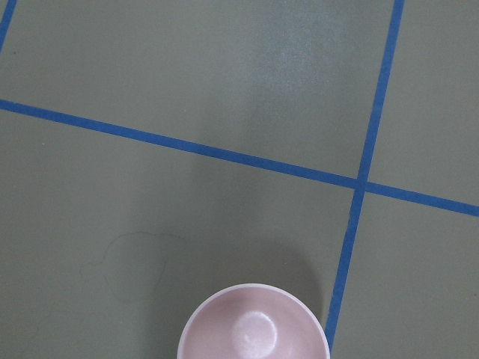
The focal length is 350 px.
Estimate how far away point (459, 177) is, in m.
0.334
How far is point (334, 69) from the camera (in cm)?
34.8
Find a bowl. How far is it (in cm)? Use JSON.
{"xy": [247, 321], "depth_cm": 33.1}
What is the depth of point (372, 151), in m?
0.340
